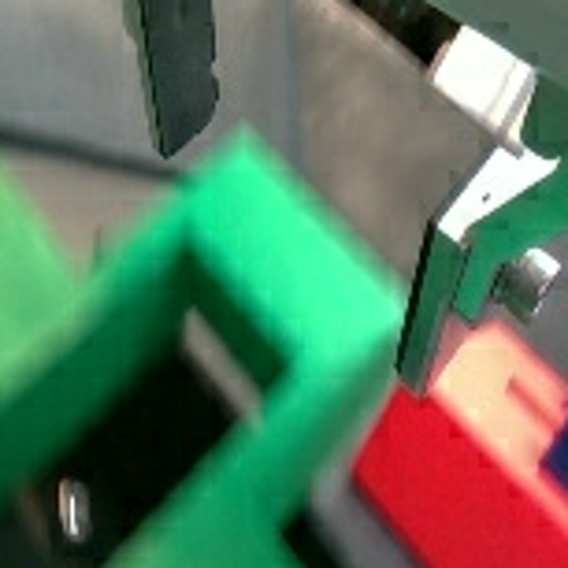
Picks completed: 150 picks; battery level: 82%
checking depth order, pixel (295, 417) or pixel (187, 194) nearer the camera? Pixel (295, 417)
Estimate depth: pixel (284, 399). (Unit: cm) 13cm
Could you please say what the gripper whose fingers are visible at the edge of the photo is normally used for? It is normally used for grasping and moving objects.
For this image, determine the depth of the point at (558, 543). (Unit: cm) 23cm
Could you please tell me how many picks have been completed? 150 picks
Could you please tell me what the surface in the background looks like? A plain greyish surface
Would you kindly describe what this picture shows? A close, blurry view shows a green frame-like object with a dark opening, a red object beside it, and parts of a gripper at the top and right.
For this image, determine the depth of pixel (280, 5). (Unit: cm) 63cm
